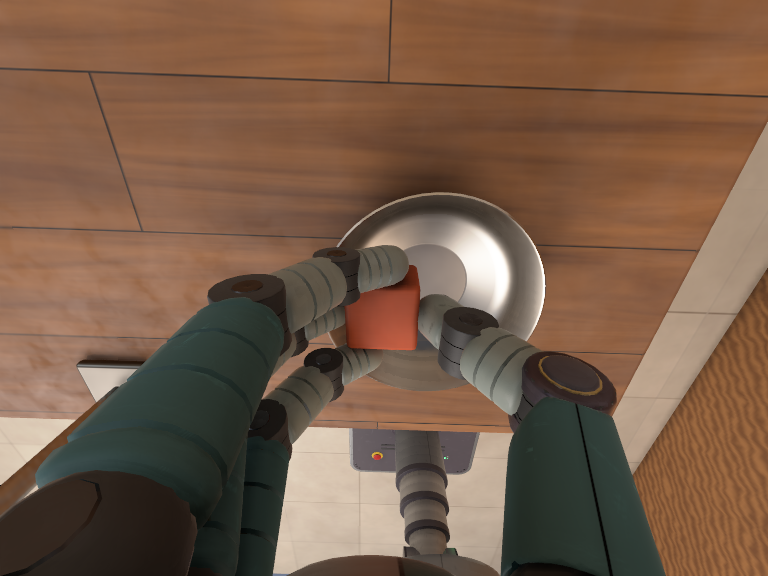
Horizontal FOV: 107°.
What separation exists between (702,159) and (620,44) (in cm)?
11.8

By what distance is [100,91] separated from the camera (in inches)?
8.58

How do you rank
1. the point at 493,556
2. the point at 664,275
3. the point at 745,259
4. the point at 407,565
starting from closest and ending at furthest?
the point at 407,565 → the point at 664,275 → the point at 745,259 → the point at 493,556

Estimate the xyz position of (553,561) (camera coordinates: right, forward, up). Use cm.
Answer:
(4.0, 6.7, -6.4)

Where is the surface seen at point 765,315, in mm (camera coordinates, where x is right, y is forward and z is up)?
(1521, 1146, -110)

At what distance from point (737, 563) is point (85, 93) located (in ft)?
7.778

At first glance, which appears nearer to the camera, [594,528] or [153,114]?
[594,528]

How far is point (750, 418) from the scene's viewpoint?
46.52 inches

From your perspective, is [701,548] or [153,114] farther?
[701,548]

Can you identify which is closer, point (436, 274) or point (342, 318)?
point (342, 318)

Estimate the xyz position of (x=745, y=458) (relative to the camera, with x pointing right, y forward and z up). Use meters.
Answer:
(1.501, 1.193, -0.708)

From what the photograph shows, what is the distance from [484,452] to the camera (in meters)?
1.643

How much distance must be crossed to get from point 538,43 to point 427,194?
0.136m

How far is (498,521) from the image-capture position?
1947mm

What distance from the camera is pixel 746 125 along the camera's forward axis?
223 millimetres

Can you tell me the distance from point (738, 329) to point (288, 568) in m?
3.219

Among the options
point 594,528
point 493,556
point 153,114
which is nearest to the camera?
point 594,528

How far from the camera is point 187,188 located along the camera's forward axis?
0.812 feet

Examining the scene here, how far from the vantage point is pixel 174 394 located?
63mm

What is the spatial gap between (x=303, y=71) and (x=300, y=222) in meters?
0.112

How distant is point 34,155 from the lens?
238 mm

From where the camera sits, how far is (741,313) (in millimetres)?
1223

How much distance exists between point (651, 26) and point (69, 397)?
0.674 meters
